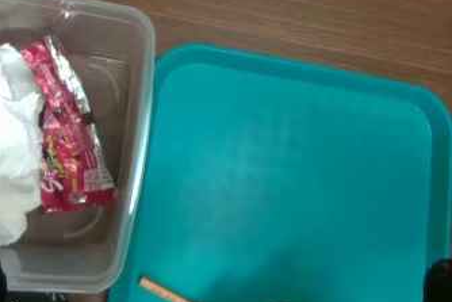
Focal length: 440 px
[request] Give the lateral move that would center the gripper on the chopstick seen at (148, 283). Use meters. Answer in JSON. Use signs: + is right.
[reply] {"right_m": -0.056}
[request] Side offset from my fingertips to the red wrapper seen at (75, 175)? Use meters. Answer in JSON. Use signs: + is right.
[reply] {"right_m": -0.112}
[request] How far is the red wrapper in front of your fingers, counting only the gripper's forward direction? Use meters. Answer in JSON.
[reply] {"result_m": 0.224}
